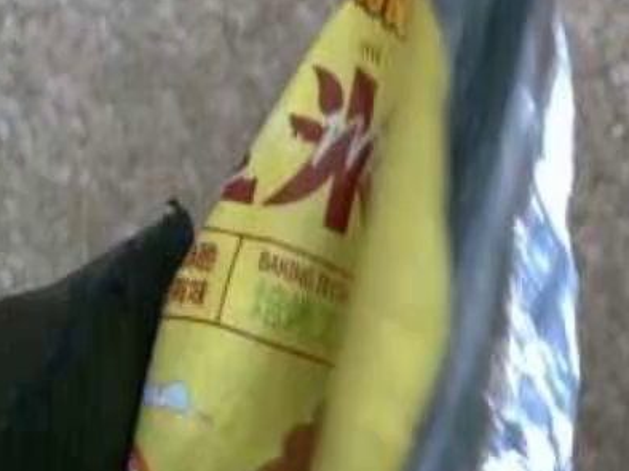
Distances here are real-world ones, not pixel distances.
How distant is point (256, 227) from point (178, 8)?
5.0cm

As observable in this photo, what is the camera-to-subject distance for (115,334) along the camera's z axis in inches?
3.99

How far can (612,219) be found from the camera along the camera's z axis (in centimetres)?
12.6

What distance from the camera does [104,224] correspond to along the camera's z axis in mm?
130

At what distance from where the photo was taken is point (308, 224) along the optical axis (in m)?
0.103

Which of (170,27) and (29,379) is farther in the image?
(170,27)

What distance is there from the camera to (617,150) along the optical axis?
12.9 cm

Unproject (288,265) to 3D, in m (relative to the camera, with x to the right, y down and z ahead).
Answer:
(-0.003, 0.003, 0.101)

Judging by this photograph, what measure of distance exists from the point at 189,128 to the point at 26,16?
32 mm

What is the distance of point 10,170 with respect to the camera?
0.438 ft

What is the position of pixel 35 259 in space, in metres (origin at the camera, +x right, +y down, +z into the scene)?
(-0.042, 0.003, 0.129)

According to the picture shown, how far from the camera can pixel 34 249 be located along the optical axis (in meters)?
0.130

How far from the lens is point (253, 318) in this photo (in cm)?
10.0

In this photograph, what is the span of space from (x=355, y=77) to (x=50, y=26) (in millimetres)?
61

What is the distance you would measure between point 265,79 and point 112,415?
54mm

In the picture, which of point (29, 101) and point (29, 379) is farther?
point (29, 101)

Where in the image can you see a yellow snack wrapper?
[356, 305]
